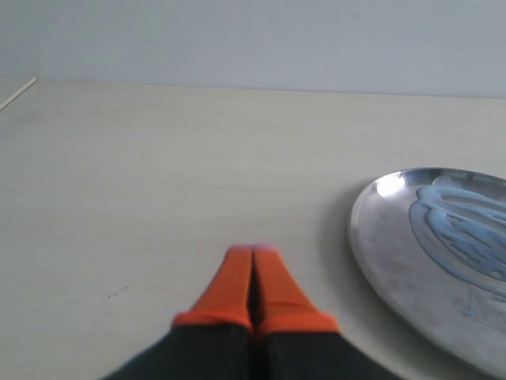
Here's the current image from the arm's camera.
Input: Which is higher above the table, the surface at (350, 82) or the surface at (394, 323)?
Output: surface at (350, 82)
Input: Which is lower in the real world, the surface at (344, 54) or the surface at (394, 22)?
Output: surface at (344, 54)
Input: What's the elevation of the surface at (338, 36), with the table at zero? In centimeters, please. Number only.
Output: 9.1
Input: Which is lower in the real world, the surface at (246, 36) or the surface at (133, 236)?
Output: surface at (133, 236)
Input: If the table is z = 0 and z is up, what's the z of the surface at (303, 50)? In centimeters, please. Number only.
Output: 6.8
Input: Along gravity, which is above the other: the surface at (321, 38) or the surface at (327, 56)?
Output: surface at (321, 38)
